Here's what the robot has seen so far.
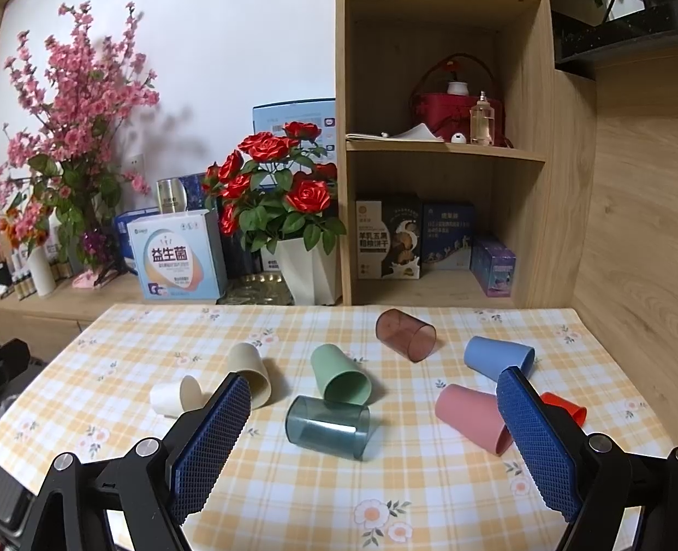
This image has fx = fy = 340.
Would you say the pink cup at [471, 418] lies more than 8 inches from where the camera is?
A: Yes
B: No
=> A
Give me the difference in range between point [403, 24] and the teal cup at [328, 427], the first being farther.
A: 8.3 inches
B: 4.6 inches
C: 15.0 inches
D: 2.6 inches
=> C
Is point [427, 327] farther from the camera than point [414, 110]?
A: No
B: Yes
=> A
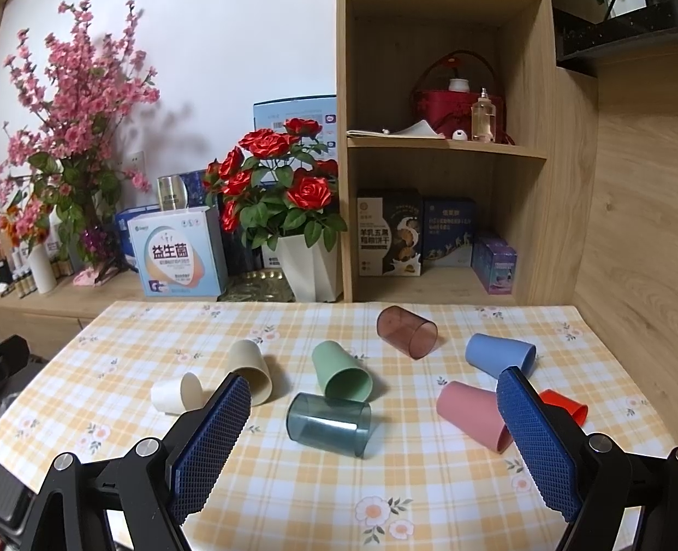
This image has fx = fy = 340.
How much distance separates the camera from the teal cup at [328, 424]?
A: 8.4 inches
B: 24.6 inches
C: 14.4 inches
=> C
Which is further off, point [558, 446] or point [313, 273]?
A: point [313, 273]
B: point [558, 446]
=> A
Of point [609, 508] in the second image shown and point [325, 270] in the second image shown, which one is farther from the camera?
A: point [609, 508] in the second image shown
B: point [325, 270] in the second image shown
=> B
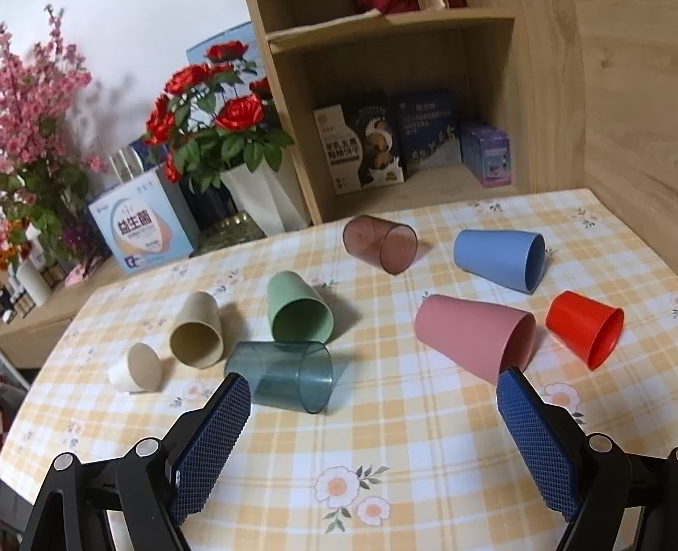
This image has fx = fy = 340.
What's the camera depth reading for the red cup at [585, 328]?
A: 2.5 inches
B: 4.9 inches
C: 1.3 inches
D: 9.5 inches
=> D
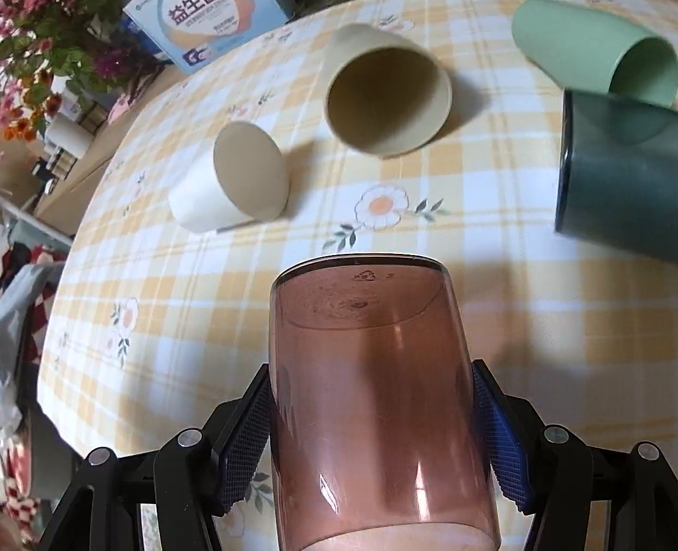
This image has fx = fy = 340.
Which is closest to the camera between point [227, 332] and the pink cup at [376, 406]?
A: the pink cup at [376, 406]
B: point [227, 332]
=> A
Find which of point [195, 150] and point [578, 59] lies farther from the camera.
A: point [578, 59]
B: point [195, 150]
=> B
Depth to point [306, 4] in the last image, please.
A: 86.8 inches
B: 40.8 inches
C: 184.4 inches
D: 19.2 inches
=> D
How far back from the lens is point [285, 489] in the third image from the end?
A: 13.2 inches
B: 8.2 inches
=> A
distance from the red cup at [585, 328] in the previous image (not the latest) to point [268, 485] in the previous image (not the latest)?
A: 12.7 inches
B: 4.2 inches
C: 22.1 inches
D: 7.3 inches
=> A
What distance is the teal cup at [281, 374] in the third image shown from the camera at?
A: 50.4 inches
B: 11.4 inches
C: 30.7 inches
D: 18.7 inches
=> B
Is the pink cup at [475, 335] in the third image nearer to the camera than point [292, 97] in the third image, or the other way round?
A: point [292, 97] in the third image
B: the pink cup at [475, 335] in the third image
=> B
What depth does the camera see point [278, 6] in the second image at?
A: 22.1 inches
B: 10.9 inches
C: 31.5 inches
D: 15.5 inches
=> C
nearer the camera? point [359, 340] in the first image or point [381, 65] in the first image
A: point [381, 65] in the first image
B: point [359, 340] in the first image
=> B
